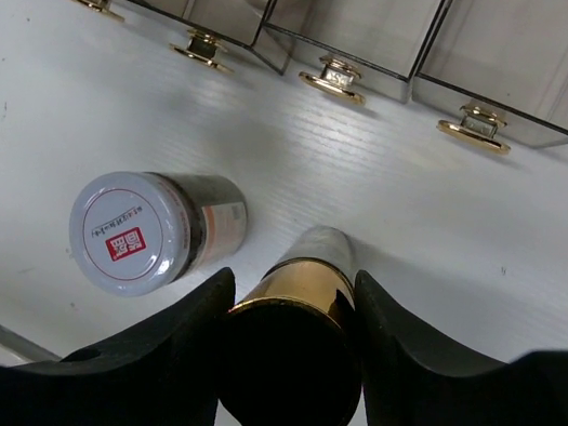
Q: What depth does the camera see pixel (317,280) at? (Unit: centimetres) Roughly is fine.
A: 13 cm, roughly.
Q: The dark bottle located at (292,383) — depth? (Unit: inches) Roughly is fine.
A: It's 4 in away.
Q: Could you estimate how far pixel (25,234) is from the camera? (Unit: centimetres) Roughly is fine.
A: Close to 34 cm.
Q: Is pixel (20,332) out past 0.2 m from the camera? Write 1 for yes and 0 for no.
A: 1
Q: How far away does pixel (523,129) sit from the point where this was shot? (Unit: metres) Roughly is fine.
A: Depth: 0.20 m.
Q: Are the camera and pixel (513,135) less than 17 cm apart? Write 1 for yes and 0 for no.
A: 0
